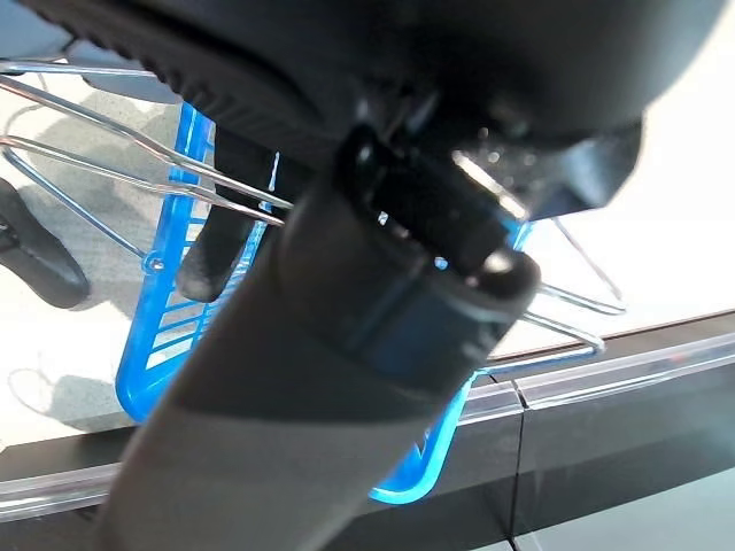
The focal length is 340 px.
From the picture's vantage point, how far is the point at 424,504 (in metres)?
0.500

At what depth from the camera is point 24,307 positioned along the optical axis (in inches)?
16.65

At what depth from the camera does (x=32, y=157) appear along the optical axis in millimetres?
380

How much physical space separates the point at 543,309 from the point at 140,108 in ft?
2.017

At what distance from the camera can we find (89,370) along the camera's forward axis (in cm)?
46.2

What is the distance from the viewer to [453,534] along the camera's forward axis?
53.4 centimetres

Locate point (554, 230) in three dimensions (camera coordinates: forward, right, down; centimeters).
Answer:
(53.3, 28.4, -9.8)

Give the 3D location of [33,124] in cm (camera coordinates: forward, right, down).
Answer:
(37.0, -36.3, -18.4)

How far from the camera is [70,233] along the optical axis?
0.410m

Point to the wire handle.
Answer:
[153,183]

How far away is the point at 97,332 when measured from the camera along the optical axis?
1.472ft

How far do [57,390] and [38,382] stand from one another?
0.025 m

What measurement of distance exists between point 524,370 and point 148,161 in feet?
1.939

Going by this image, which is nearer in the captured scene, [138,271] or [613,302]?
[138,271]

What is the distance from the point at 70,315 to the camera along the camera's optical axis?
0.437m

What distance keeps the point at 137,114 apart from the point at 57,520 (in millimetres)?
475
